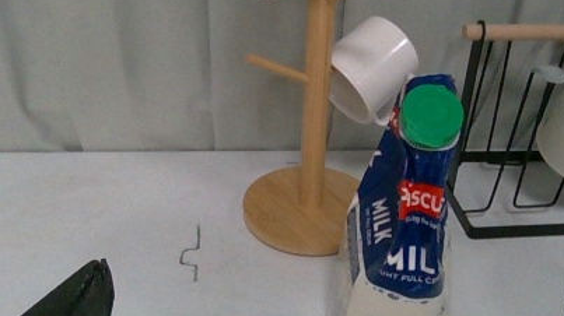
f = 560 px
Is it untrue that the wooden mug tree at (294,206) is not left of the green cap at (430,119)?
Yes.
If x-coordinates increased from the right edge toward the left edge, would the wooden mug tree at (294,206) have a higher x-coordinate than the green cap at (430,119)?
Yes.
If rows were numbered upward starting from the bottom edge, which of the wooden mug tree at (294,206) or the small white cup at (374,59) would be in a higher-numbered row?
The small white cup.
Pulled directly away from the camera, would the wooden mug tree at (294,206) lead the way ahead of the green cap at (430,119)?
Yes.
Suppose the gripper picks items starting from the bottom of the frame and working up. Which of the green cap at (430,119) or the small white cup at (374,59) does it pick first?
The green cap.
